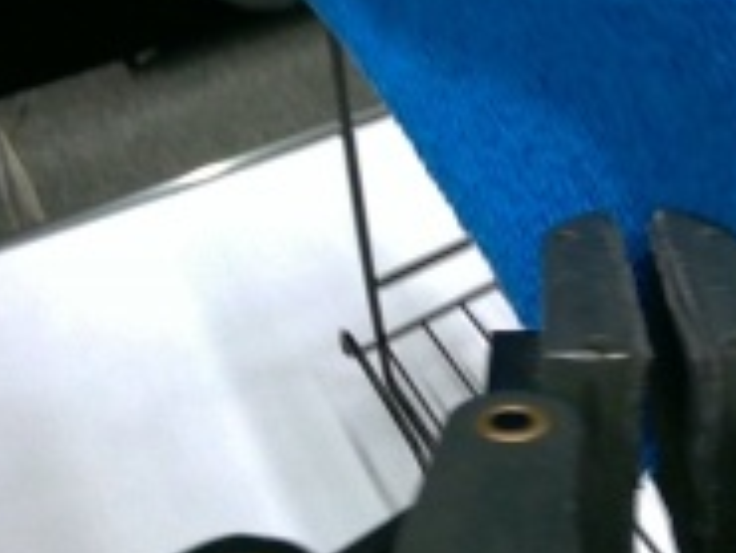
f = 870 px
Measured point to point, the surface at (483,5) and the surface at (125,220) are 1.1 ft apart.
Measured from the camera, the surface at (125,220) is 1.5 ft away.
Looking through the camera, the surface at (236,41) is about 5.3 ft away.
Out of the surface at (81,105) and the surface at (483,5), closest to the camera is the surface at (483,5).
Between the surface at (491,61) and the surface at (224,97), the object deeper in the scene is the surface at (224,97).
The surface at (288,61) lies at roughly 5.1 ft from the camera.
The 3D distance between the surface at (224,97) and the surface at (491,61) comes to 4.6 ft.
